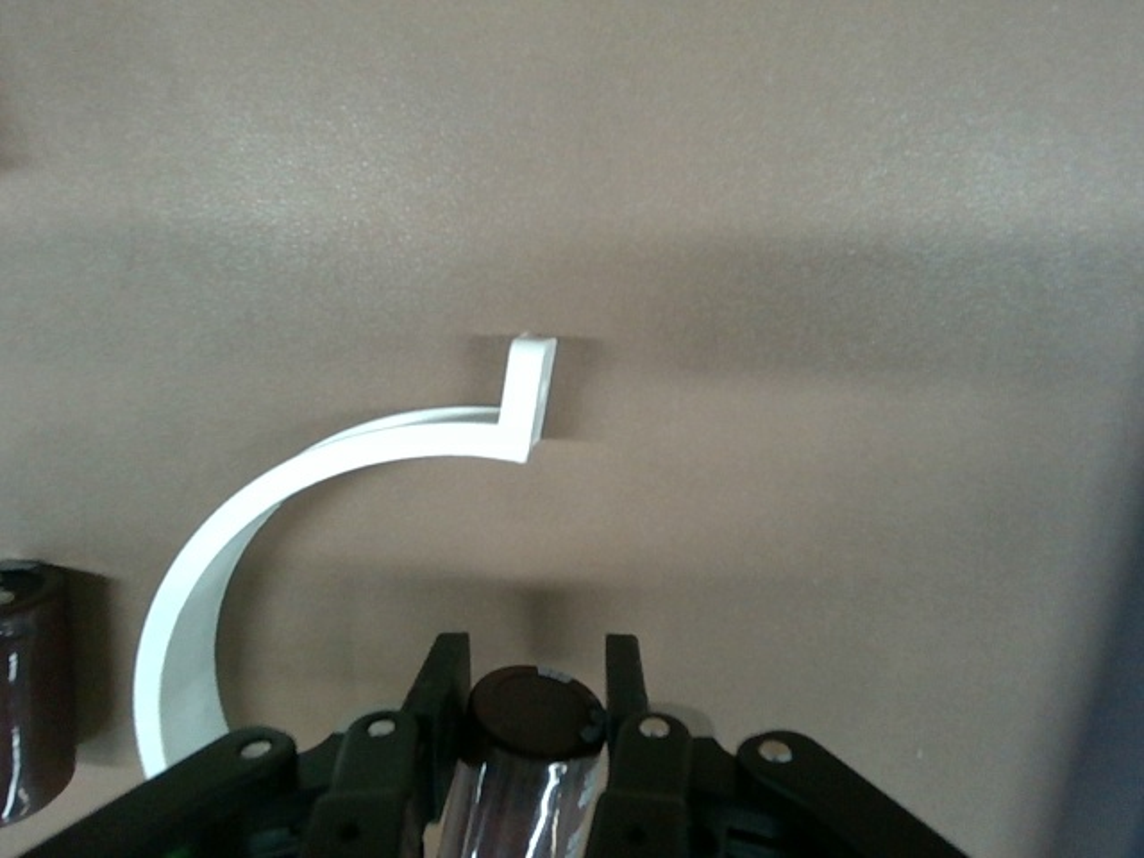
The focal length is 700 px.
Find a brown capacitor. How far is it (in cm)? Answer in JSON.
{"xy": [38, 687], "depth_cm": 17.5}
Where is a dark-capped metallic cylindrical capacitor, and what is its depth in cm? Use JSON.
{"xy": [529, 769], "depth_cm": 12.5}
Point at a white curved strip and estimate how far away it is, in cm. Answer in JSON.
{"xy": [181, 719], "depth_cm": 17.4}
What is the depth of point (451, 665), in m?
0.14
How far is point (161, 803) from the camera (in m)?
0.10
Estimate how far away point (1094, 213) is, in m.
0.15
